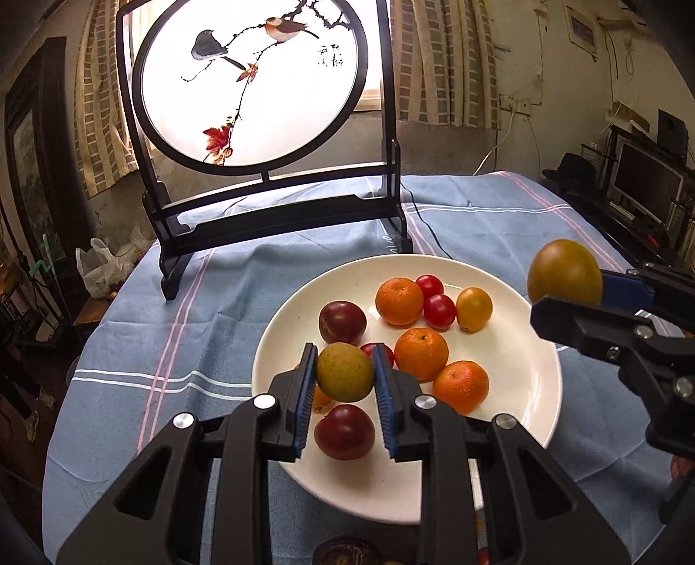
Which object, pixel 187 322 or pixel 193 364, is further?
pixel 187 322

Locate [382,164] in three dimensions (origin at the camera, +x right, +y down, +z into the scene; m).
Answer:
(0.052, -0.165, 0.333)

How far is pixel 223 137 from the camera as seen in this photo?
0.272m

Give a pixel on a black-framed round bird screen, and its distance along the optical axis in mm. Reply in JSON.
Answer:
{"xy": [256, 83], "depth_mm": 239}

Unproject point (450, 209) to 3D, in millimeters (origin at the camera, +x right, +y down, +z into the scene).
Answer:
(194, -139, 443)

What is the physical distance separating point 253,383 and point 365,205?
282 mm

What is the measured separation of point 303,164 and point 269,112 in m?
0.739

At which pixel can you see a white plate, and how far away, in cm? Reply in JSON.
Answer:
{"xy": [521, 361], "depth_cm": 19.3}

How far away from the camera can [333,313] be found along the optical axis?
8.69 inches

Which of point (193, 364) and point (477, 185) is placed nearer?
point (193, 364)

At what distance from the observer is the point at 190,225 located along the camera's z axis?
46.7cm

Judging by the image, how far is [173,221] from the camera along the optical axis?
0.348 m

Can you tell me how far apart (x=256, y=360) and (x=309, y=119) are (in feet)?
0.926

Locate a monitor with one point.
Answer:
(643, 183)

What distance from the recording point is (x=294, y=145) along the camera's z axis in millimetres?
302

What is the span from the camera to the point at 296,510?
0.439 ft

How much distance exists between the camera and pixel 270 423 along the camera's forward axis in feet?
0.231

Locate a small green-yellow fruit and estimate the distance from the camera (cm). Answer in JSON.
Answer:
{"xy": [344, 372], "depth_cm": 10.3}

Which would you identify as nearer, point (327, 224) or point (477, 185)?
point (327, 224)

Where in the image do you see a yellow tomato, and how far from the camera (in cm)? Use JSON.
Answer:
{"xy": [474, 310], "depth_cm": 22.2}

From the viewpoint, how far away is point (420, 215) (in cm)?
43.1

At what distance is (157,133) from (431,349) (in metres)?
0.384

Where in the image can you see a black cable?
[428,226]
